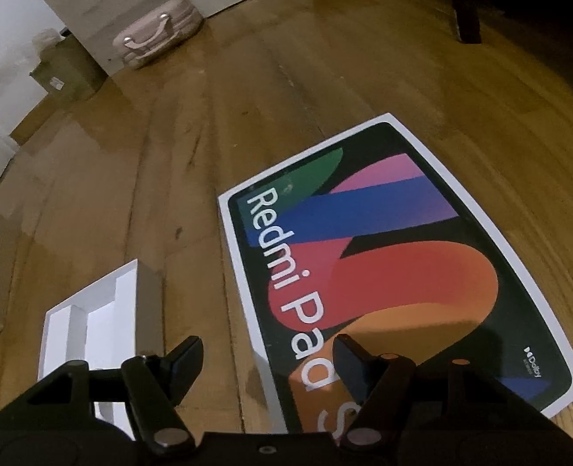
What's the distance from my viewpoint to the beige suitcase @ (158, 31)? 80.1 centimeters
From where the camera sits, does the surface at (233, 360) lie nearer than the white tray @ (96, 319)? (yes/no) yes
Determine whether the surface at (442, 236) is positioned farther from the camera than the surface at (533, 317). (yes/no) yes
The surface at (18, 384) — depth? 32.4 centimeters
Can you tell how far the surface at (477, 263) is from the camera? 16.8 centimeters
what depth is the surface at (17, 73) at 107.4 centimeters
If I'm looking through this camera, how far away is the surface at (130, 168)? 49.0 centimeters
